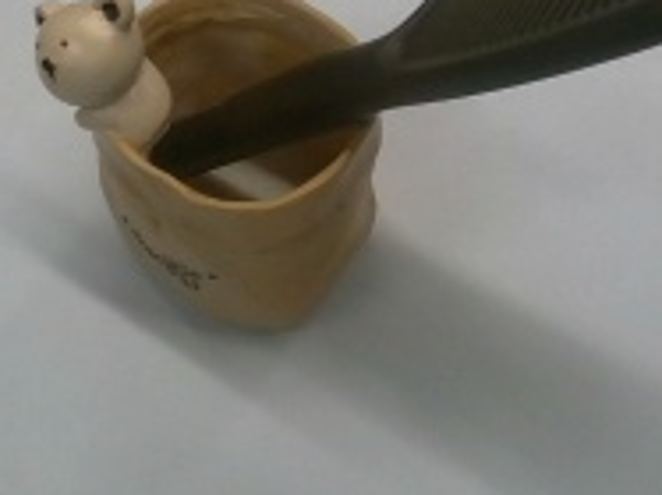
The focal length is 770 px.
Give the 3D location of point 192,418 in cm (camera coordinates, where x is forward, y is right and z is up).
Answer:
(23.1, -4.2, -5.1)

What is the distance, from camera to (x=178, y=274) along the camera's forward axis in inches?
8.64

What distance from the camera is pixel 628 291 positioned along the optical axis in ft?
0.823

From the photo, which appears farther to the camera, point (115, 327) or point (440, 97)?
point (115, 327)

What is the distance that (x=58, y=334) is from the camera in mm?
243

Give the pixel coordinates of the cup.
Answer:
(238, 203)

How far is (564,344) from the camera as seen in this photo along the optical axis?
243 millimetres

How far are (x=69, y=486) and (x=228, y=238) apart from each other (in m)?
0.095

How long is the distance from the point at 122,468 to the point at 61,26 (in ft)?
0.421

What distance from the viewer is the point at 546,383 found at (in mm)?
237

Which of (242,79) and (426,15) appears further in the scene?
(242,79)

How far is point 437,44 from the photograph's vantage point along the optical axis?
0.150m

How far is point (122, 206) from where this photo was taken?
21.9cm

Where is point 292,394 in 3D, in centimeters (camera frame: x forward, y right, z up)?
(23.5, -1.3, -4.4)

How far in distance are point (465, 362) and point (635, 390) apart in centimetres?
4.7

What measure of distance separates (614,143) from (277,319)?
5.24 inches

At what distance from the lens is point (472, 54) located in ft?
0.450

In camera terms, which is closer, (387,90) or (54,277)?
(387,90)
